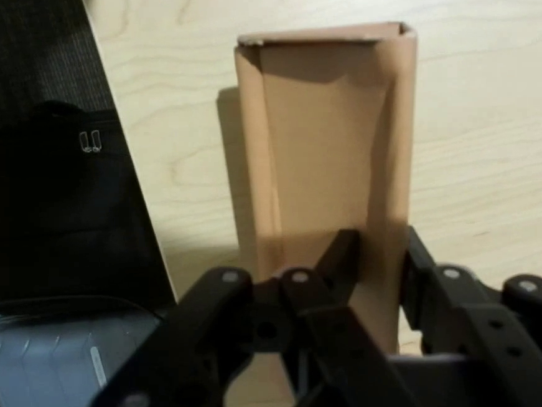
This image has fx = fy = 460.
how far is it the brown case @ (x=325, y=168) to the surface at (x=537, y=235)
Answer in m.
0.157 m.
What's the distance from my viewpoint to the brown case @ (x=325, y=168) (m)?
0.159 m.
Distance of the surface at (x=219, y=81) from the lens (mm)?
220 mm.
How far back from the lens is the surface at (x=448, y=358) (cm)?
9.5 cm.
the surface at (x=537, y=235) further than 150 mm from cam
Yep.
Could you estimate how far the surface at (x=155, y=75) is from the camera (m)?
0.219 m.
